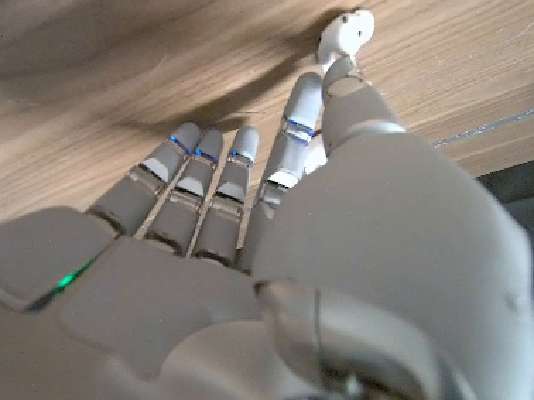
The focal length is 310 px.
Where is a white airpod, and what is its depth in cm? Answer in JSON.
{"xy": [343, 34], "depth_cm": 13.2}
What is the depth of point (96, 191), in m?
0.230
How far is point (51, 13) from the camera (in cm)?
11.1
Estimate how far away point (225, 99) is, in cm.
17.0
